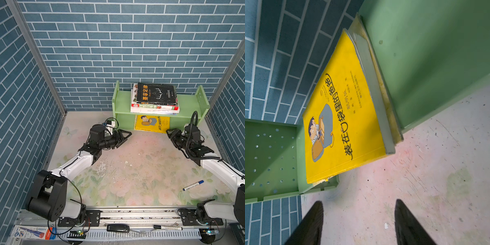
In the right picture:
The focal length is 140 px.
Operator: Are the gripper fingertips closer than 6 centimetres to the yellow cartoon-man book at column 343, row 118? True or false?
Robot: False.
